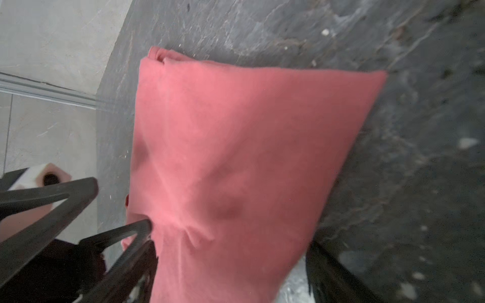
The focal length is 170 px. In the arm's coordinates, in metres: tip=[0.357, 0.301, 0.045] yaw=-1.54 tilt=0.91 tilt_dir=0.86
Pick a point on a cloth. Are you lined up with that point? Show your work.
Cloth: at (245, 137)
Where the gripper would land if lowered straight down: (263, 231)
Offset right in the picture ~ -0.001 m
Offset up in the picture ~ 0.061 m
Picture right, in the arm's axes = (cos(yaw), sin(yaw)) = (cos(-1.54), sin(-1.54)) = (0.031, -1.000)
Picture up, in the arm's axes = (-sin(yaw), cos(yaw)) = (1.000, 0.031)
Move = offset right * picture right + offset up * picture up = -0.001 * (0.031, -1.000) + 0.061 * (1.000, 0.031) = (0.061, 0.003) m
Target = tip + move = (0.357, 0.301) + (0.061, 0.003) = (0.418, 0.304) m
Distance to move = sqrt(0.061**2 + 0.003**2) = 0.061 m
Lined up (within 0.02 m)? 0.061 >= 0.02, so no
